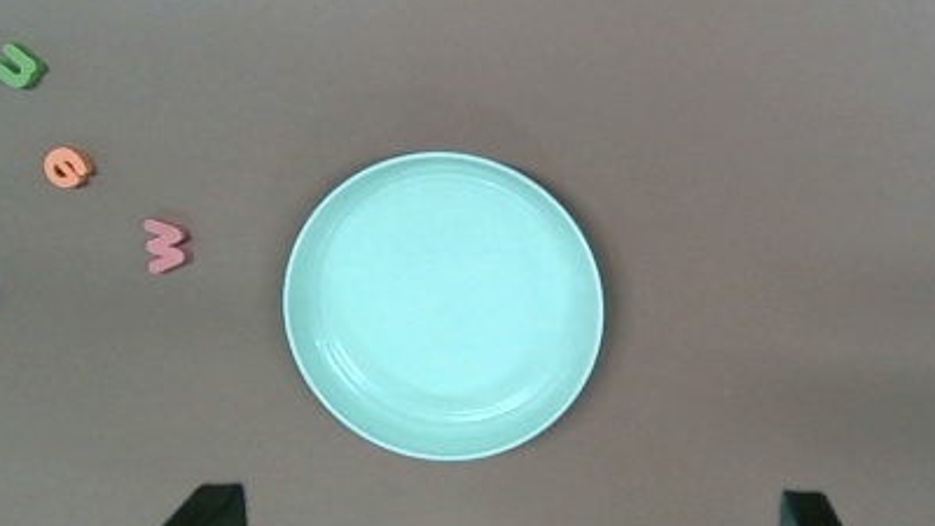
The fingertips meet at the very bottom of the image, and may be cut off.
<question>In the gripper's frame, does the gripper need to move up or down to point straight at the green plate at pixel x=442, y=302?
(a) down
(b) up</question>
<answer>a</answer>
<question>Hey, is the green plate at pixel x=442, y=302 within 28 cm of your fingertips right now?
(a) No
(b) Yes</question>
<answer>a</answer>
